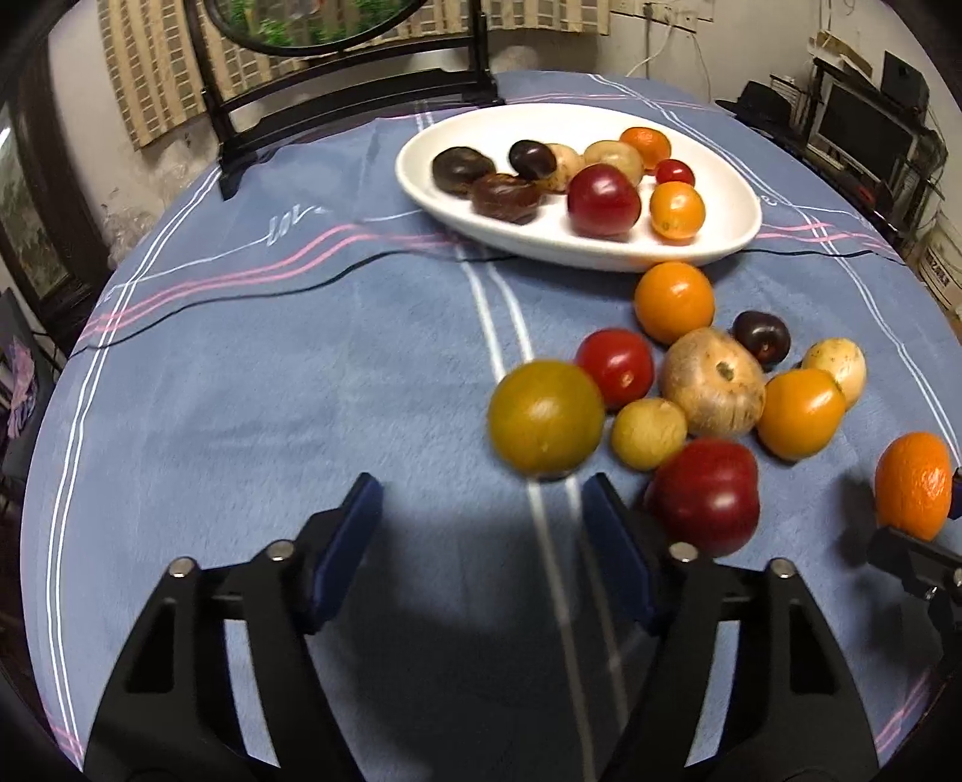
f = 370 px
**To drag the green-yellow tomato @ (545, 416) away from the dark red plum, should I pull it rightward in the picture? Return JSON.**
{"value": "no"}

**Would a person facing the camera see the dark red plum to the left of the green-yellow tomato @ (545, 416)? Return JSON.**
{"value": "yes"}

